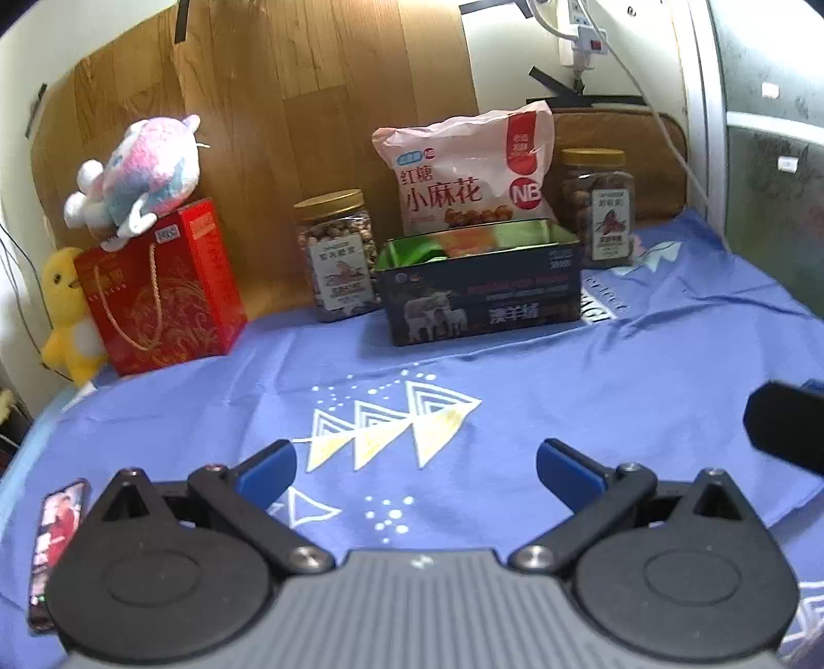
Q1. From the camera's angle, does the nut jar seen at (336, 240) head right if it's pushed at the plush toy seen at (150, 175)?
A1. No

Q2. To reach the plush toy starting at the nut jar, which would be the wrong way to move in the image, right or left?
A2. Right

